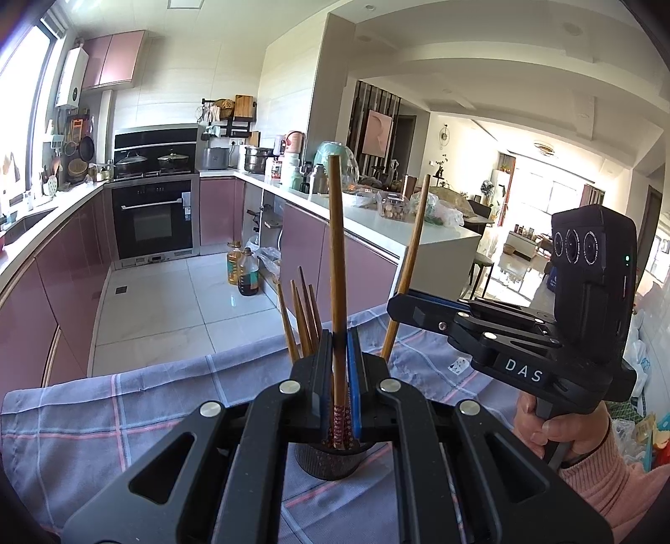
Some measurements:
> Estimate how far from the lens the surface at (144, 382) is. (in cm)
26.8 centimeters
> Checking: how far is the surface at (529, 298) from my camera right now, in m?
3.027 meters
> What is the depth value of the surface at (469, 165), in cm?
501.2 centimeters
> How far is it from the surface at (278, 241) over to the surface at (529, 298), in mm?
3551 millimeters
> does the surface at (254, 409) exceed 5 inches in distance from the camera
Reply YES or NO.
NO
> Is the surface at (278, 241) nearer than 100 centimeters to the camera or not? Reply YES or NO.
NO
